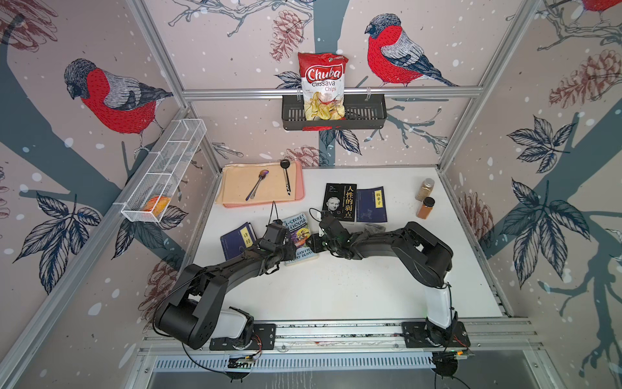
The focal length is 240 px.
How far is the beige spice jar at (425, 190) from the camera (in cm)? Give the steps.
True size ≈ 11.4 cm
Opposite edges: (419, 201), (431, 178)
Apparent size = √((431 - 419)² + (201 - 178)²) = 26 px
Depth = focal length × true size / apparent size = 240 × 11.4 / 26 = 105.2 cm
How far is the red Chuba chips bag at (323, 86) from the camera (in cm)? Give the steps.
True size ≈ 22.8 cm
Opposite edges: (323, 53), (323, 120)
Apparent size = 120 - 53 = 67 px
Depth = focal length × true size / apparent size = 240 × 22.8 / 67 = 81.7 cm
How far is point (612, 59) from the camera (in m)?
0.543
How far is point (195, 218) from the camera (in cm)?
109.0
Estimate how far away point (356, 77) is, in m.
0.926
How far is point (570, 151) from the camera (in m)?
0.642
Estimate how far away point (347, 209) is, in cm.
104.3
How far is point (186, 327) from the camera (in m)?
0.421
